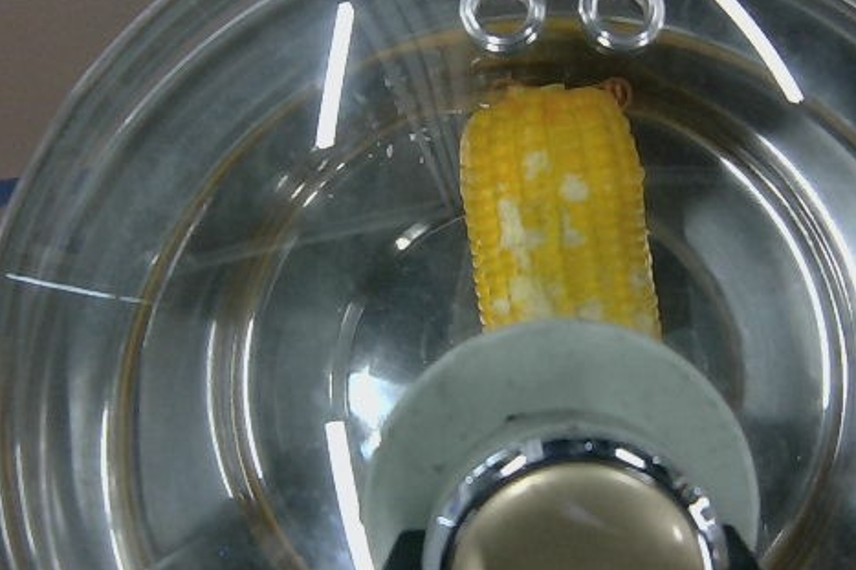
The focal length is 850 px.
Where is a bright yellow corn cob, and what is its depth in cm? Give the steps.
Position in the image: (552, 175)
Edge pixels: (469, 225), (642, 206)
Apparent size = √((642 − 469)² + (225 − 206)²) = 174 px
Physical size ≈ 4.8 cm
Distance from the camera = focal length × physical size / apparent size = 850 × 4.8 / 174 = 23.4 cm
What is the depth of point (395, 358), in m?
0.279
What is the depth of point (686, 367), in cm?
15.0
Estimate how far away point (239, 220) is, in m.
0.218
